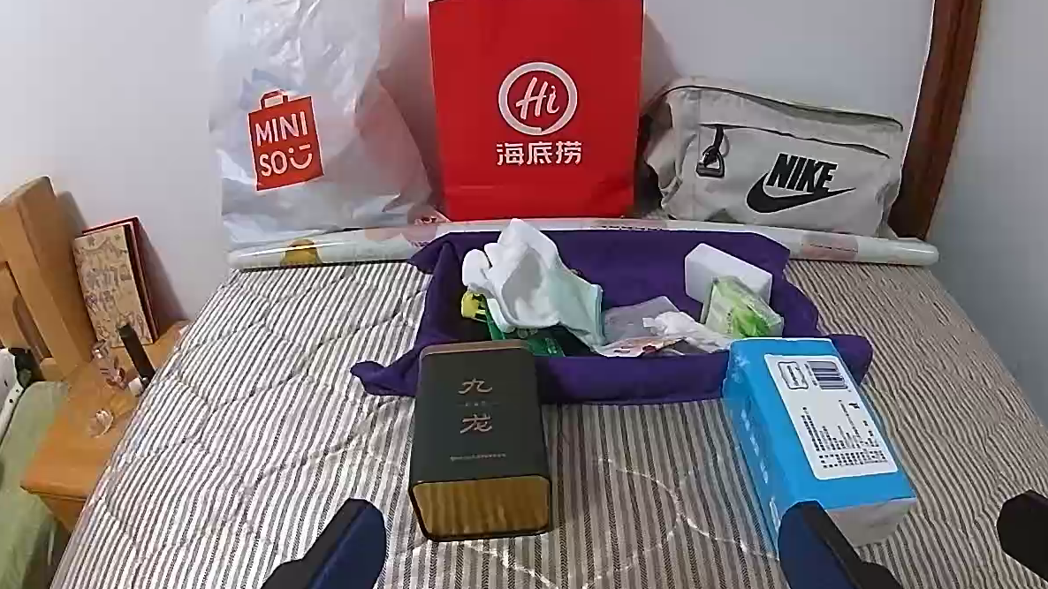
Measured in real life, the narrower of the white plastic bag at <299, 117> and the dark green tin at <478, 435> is the dark green tin.
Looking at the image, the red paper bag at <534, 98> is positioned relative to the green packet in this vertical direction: up.
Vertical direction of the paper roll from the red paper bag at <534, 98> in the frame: down
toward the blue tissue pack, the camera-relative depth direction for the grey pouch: closer
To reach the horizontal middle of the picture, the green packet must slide left.
